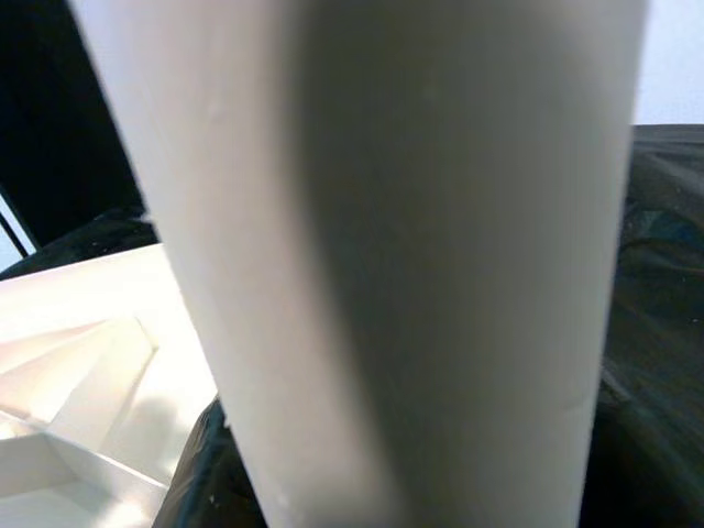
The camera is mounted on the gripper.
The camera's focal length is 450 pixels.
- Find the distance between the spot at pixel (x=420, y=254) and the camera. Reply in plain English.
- Depth: 4.7 cm.
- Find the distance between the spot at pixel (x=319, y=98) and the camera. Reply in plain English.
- Depth: 4.2 cm.
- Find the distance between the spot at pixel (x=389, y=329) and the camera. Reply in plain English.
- Depth: 4.8 cm.
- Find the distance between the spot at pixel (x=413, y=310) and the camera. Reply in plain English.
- Depth: 4.8 cm.
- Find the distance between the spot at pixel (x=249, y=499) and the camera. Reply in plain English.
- Depth: 6.2 cm.
